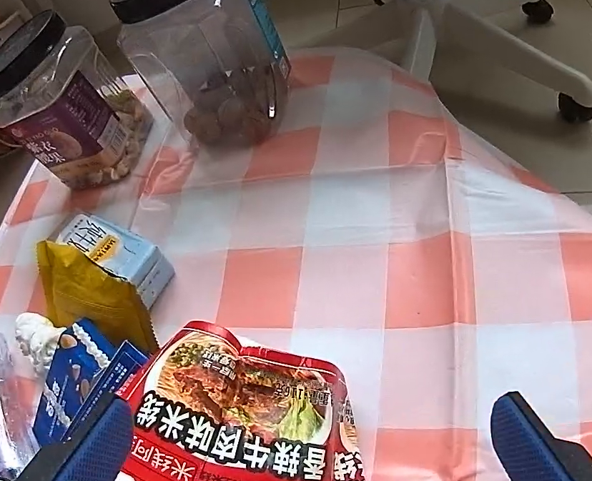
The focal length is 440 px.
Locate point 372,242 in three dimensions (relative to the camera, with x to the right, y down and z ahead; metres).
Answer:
(0.048, 0.001, 0.274)

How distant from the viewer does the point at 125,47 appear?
0.29m

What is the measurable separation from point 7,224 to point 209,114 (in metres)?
0.31

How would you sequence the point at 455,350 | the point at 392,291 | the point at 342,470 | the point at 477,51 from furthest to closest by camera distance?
the point at 477,51
the point at 392,291
the point at 455,350
the point at 342,470

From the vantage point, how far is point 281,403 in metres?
0.18

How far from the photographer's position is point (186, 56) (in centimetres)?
29.3

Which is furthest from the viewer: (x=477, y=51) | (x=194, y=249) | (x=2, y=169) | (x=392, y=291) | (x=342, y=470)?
(x=2, y=169)

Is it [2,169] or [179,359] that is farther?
[2,169]

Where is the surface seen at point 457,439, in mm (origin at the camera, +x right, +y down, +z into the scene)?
(81, 99, 195)

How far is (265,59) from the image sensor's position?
33.2cm

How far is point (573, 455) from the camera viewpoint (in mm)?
71

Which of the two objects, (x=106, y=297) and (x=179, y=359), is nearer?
(x=179, y=359)

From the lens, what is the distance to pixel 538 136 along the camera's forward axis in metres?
0.58

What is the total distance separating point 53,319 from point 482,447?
0.32 metres

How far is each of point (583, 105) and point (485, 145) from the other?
1.216 ft

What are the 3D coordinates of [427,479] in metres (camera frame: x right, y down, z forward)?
(0.065, 0.118, 0.188)

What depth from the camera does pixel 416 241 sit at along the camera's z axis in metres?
0.26

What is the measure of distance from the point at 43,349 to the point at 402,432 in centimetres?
25.5

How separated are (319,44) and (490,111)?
1.007ft

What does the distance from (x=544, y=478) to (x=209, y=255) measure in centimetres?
26.9

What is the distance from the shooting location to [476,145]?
0.30 meters

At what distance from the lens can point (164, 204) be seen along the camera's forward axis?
0.35 metres

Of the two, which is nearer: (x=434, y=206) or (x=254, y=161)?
(x=434, y=206)
